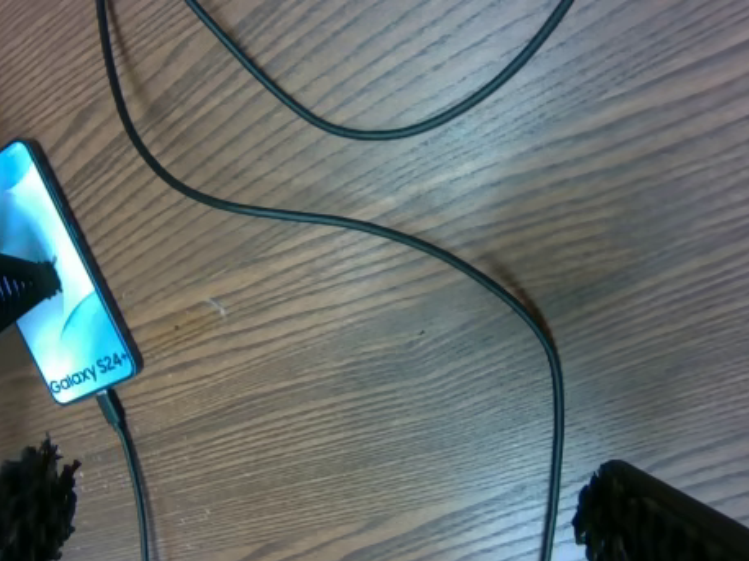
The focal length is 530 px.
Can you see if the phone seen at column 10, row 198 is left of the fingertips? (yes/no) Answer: Yes.
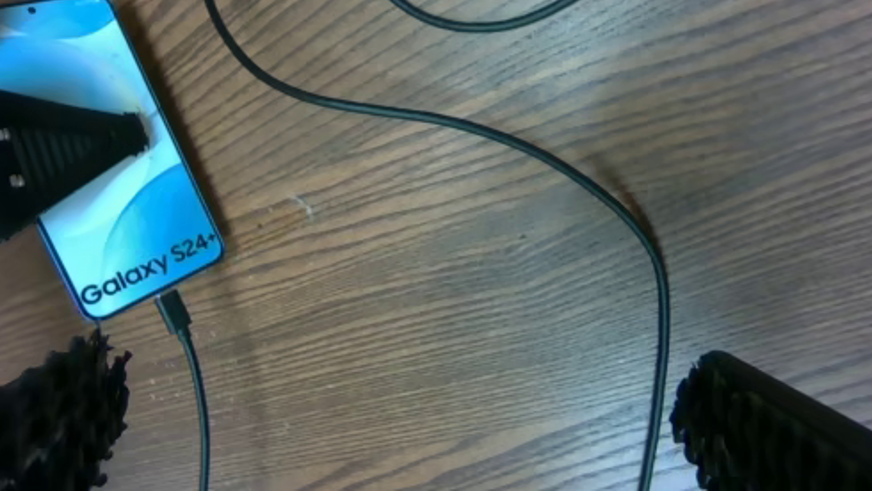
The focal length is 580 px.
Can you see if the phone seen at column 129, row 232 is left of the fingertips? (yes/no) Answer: Yes.
